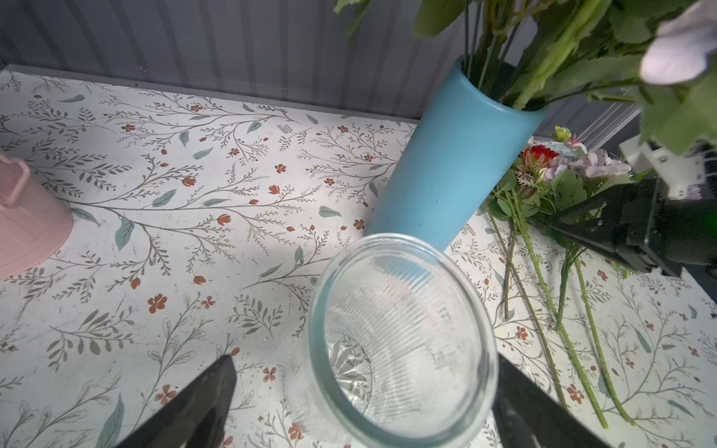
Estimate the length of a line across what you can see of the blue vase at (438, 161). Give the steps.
Real size: about 7.7 cm
Opposite edges: (407, 144), (490, 190)
Size in the image = sqrt((490 - 407)^2 + (190 - 144)^2) = 95 px
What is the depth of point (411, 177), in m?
0.223
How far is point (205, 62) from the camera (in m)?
0.425
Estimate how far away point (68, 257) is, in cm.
25.1
